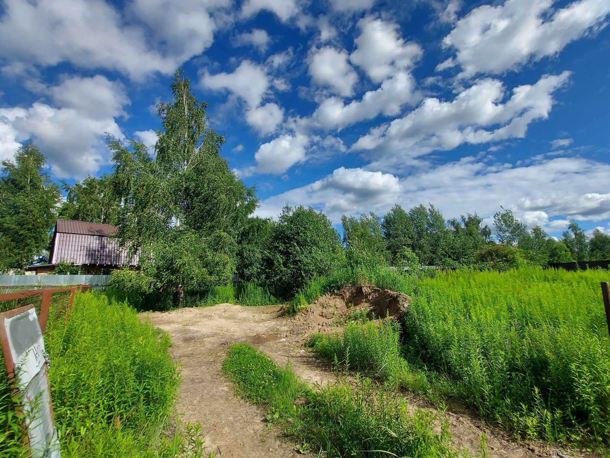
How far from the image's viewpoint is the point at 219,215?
1571 cm

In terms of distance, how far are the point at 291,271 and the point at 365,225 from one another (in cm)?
3262

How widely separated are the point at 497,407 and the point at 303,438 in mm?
2280

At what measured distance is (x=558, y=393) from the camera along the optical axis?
10.7 feet

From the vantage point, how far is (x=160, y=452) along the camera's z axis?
6.47ft

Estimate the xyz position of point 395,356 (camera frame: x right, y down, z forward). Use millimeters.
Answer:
(1495, 2094, 4654)

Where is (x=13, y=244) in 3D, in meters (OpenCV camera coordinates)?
(-25.58, 1.38, 25.17)

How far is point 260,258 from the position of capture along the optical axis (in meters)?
21.8

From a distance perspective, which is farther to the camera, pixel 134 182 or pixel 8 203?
pixel 8 203

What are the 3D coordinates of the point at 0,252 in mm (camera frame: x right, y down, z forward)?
(-25599, 1970, 24097)

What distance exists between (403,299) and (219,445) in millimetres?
5319

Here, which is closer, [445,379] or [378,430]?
[378,430]

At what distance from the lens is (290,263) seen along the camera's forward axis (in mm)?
15034

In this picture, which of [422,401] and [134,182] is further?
[134,182]

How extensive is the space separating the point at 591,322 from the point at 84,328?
6.85m

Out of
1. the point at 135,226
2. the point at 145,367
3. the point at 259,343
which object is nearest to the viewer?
the point at 145,367

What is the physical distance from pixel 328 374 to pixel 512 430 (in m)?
2.68

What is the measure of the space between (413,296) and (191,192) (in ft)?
41.2

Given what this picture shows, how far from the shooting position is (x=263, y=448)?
10.1 ft

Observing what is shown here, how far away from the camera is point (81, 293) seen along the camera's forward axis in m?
8.79

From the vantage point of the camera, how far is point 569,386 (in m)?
3.18

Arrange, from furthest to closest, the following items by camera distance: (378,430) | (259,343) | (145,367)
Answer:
1. (259,343)
2. (145,367)
3. (378,430)

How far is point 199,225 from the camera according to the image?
15517 millimetres
